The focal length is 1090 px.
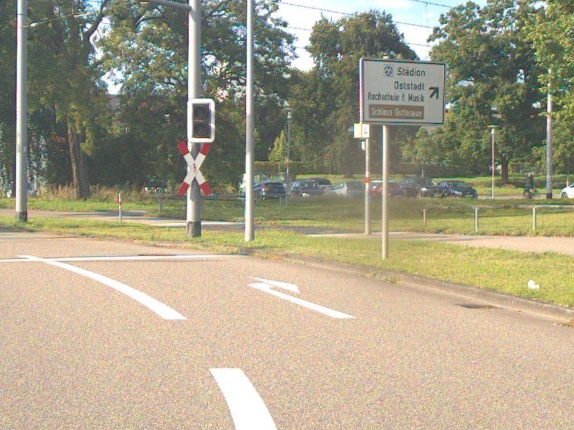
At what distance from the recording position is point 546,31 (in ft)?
91.6

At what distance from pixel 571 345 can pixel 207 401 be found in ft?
14.0

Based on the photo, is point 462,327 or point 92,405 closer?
point 92,405

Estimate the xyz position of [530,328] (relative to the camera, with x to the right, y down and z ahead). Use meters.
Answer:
(2.53, 1.12, 11.45)

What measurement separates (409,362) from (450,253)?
12.1 metres

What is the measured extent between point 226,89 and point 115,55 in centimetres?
609

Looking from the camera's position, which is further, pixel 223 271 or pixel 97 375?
pixel 223 271

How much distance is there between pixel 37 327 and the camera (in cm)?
1063

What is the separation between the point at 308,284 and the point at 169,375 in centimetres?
747

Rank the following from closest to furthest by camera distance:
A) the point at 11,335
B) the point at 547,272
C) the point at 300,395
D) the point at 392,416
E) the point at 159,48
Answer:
the point at 392,416 < the point at 300,395 < the point at 11,335 < the point at 547,272 < the point at 159,48

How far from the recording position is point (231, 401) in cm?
751

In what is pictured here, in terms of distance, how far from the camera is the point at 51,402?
23.7 feet

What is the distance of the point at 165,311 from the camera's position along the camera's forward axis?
480 inches

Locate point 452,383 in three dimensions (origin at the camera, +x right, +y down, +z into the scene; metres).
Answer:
(1.23, 1.19, 8.18)

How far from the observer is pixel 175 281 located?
1570 centimetres

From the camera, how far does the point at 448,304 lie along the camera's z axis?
44.7ft

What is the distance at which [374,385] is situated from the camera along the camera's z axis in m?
7.98

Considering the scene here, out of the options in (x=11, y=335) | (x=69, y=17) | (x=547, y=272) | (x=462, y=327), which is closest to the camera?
(x=11, y=335)

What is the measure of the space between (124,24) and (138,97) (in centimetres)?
332

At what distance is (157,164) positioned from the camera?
54517mm

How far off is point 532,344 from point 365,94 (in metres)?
9.30

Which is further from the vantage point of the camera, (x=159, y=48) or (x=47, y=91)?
(x=159, y=48)

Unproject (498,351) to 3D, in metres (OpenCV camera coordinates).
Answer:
(1.87, 1.15, 9.77)
